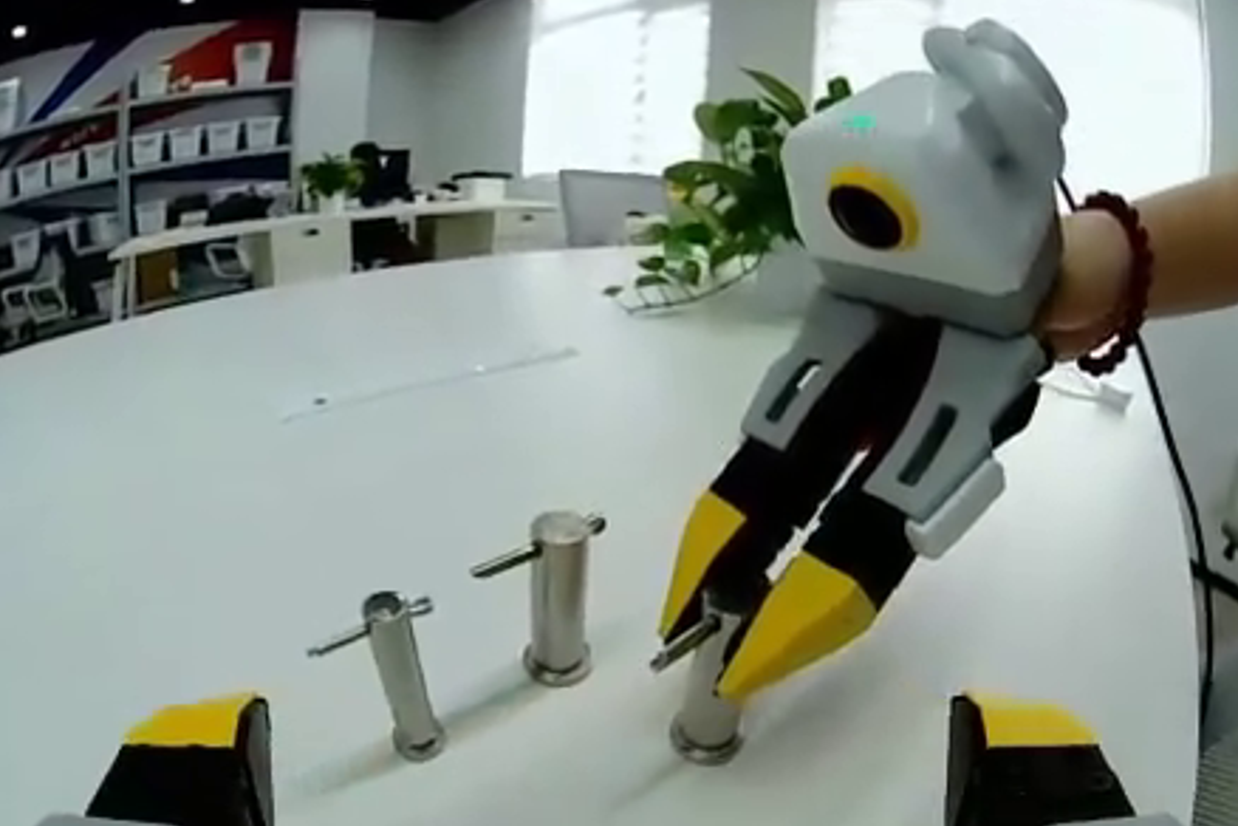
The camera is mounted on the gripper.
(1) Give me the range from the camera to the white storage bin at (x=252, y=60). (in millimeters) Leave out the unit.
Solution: 3795
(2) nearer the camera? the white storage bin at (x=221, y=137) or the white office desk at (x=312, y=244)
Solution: white office desk
